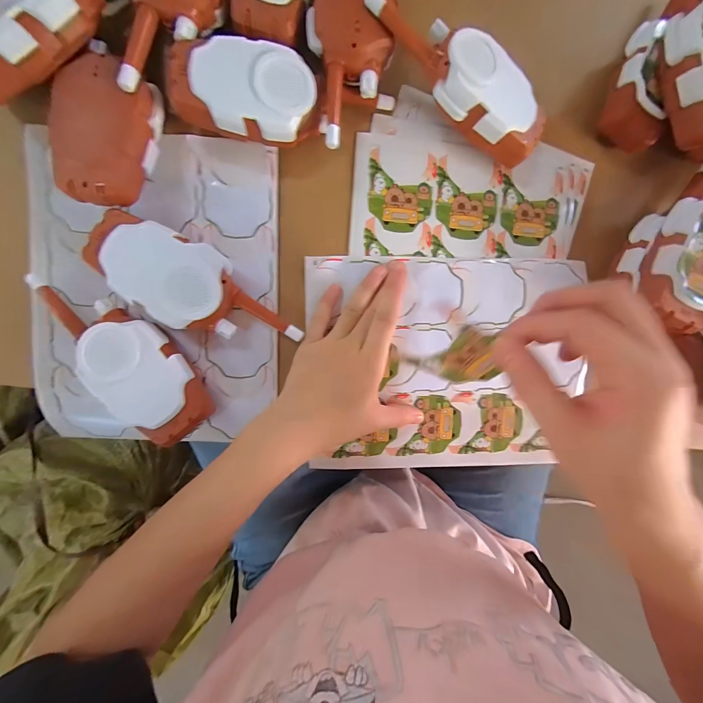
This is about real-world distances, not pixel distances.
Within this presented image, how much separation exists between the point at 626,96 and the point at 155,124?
397 mm

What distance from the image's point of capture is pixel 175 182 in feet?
0.874

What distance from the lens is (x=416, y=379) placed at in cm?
29.1

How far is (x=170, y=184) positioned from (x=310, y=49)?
0.156 metres

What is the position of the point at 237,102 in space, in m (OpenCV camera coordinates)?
(-0.084, -0.185, 0.235)

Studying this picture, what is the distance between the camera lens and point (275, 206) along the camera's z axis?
274 mm

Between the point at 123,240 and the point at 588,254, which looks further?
the point at 588,254

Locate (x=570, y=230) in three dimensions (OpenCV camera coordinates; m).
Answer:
(0.209, -0.116, 0.298)

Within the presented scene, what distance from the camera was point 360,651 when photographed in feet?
0.529

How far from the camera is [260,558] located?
36.2 cm

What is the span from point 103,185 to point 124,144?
37 millimetres

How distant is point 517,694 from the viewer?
14.1 centimetres

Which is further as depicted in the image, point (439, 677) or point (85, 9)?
point (85, 9)

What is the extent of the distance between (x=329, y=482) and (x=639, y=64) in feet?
1.587

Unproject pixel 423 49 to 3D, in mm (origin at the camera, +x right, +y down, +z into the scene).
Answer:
(57, -238, 248)

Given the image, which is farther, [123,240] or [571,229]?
[571,229]

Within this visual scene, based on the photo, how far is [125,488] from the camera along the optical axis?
350 millimetres

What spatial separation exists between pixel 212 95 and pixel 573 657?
0.412 meters

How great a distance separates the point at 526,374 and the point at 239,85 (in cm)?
28.0

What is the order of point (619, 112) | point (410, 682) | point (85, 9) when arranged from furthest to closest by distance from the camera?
point (619, 112) → point (85, 9) → point (410, 682)

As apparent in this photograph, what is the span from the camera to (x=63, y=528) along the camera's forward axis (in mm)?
335

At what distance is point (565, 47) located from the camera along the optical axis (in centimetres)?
34.8

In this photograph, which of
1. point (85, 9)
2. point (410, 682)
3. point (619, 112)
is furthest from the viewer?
point (619, 112)
